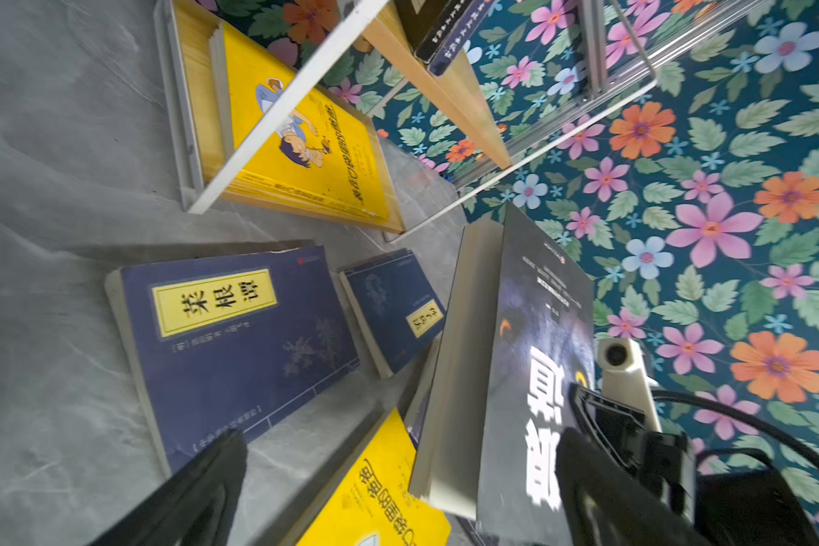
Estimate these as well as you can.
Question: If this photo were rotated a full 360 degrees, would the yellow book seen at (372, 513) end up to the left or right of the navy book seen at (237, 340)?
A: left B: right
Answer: B: right

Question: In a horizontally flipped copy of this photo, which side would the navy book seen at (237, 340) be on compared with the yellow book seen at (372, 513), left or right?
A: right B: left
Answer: A: right

